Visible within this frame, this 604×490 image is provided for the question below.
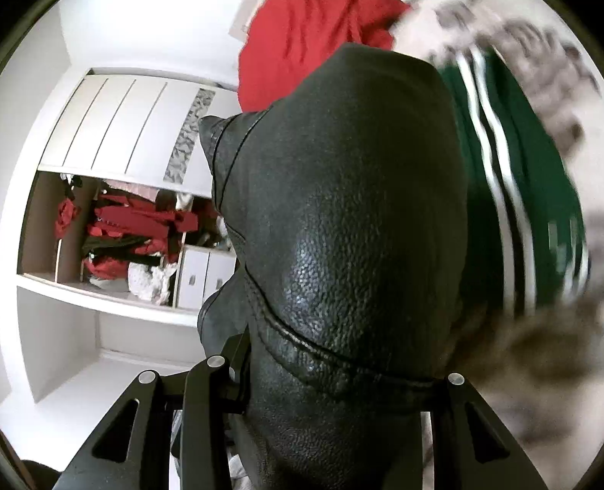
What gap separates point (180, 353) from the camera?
2701 millimetres

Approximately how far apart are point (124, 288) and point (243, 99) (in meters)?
1.93

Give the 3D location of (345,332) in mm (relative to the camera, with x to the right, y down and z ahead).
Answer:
(11, 22, 56)

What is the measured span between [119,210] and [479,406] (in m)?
2.07

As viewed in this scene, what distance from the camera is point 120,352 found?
229.8cm

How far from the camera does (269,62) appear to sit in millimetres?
782

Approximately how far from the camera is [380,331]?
0.06 m

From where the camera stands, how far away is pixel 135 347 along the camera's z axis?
2.41 m

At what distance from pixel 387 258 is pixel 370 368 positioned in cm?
3.0

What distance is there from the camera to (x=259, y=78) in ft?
2.87

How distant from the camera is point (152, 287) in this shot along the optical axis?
1.62 meters

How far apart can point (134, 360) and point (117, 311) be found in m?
1.72

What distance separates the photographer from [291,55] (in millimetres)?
675

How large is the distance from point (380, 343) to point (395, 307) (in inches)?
0.41

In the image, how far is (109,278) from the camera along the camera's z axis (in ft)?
5.17

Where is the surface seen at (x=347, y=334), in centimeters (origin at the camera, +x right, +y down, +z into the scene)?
(1.2, 2.3, 5.6)

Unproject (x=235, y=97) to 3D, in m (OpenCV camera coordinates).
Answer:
(-0.510, -1.152, 1.517)
